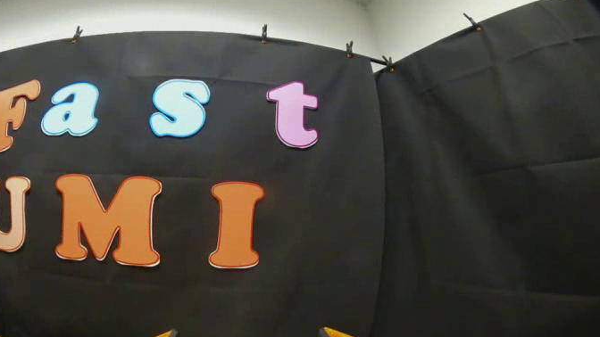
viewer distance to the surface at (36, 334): 18.7 inches
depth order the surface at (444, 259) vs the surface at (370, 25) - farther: The surface at (370, 25)
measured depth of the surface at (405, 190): 38.6 inches
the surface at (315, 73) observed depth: 41.2 inches
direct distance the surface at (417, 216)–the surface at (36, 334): 56.2 inches
